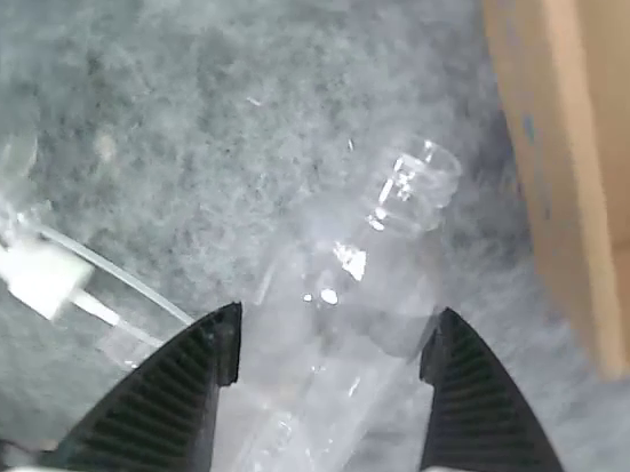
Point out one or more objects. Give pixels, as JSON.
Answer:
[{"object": "uncapped bottle", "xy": [405, 186]}]

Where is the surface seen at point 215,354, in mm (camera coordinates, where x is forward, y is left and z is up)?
(115, 22, -27)

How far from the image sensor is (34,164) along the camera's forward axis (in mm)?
166

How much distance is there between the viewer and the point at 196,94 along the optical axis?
0.513ft

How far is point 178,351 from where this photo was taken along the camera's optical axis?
110 millimetres

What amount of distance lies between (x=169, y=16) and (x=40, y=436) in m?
0.187

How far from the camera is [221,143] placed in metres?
0.164

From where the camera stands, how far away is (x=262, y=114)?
0.524 feet

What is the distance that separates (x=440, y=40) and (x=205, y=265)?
106mm

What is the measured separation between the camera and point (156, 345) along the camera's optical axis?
0.197 meters

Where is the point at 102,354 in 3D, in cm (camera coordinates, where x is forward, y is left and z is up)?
(20.1, 8.3, -4.7)

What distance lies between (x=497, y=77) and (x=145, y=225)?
4.80 inches

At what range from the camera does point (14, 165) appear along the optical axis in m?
0.166

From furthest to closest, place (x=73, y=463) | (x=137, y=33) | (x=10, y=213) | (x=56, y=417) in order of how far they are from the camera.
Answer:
1. (x=56, y=417)
2. (x=10, y=213)
3. (x=137, y=33)
4. (x=73, y=463)

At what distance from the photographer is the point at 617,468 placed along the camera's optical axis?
228 mm

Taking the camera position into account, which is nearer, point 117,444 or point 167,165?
point 117,444

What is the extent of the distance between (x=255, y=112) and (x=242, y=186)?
0.083ft
